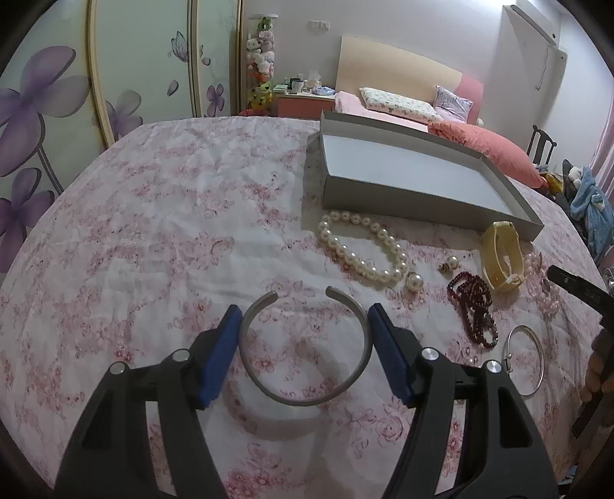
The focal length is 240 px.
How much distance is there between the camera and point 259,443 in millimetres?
90

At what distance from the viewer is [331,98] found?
5.034 feet

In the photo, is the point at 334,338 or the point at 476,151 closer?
the point at 334,338

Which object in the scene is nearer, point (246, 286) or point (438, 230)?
point (246, 286)

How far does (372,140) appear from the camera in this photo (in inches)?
13.03

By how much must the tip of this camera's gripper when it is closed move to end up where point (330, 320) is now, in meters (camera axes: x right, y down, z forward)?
(0.015, 0.009, 0.012)

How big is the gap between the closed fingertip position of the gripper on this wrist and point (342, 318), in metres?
0.028

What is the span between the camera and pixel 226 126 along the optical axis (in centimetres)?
33.4

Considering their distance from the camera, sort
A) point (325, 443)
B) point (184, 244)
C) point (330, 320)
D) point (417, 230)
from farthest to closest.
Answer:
point (417, 230) → point (184, 244) → point (330, 320) → point (325, 443)

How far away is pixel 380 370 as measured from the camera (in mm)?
122

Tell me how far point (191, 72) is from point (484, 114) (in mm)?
2627

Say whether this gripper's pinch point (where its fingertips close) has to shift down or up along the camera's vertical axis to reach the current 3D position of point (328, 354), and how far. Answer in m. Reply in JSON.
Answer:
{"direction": "down", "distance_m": 0.026}

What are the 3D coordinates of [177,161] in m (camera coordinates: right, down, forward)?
(-0.165, -0.115, 0.255)

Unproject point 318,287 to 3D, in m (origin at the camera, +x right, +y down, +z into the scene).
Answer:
(0.008, 0.025, 0.157)

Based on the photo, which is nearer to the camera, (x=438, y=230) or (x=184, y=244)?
(x=184, y=244)

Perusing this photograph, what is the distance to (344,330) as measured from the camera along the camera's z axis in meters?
0.139

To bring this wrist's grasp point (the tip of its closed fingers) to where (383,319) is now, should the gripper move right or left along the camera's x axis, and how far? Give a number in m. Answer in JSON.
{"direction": "right", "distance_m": 0.034}

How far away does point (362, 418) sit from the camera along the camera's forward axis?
0.103 metres

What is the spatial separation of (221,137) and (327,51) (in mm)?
1941

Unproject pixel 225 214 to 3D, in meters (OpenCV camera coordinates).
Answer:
(-0.071, -0.031, 0.196)

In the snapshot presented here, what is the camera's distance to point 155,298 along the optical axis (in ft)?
0.448

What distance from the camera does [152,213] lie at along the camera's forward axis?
0.189 metres

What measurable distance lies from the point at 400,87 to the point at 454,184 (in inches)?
77.33

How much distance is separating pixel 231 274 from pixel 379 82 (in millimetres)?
2158

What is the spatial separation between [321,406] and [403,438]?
54 millimetres

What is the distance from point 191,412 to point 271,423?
0.069m

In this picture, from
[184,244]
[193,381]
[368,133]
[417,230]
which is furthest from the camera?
[368,133]
